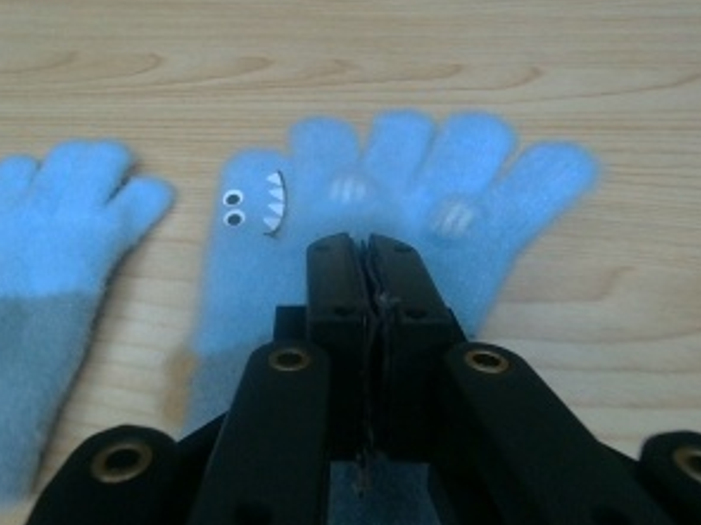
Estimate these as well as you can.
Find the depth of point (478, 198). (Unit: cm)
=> 17.5 centimetres
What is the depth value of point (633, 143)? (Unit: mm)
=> 207 millimetres
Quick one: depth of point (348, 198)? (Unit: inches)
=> 6.9 inches
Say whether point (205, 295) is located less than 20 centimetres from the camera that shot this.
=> yes
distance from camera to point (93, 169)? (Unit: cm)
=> 18.0 centimetres
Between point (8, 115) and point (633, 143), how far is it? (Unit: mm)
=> 256 millimetres
